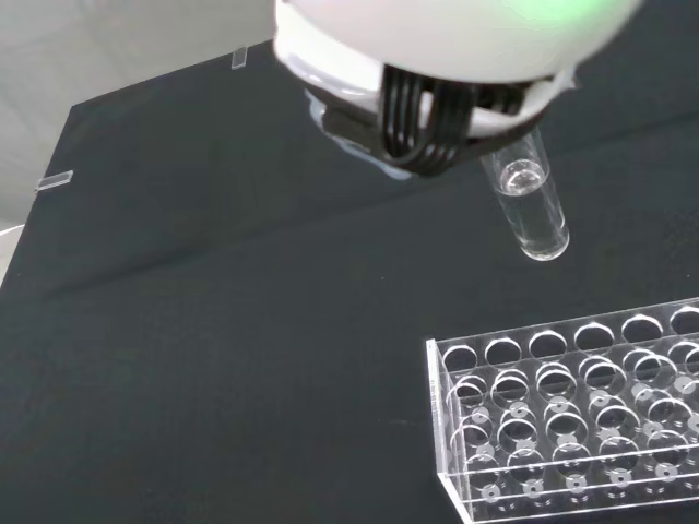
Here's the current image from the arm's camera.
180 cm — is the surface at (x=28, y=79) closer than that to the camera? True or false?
true
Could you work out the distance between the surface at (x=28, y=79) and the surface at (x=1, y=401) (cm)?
approx. 88.4 cm
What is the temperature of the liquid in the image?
The temperature of the liquid cannot be determined from the photo.
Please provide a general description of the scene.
A white and black robotic gripper is positioned above a surface covered in dark material, with a clear tube containing a transparent liquid beside it. A clear rack with rows of round holes stands at the lower right. A pale grey area is visible beyond the dark surface at the upper left.
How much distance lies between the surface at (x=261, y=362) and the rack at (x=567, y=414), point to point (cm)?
approx. 22.2 cm
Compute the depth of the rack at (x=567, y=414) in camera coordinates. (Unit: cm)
approx. 40.2 cm
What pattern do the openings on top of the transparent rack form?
The round openings form a regular grid of rows.
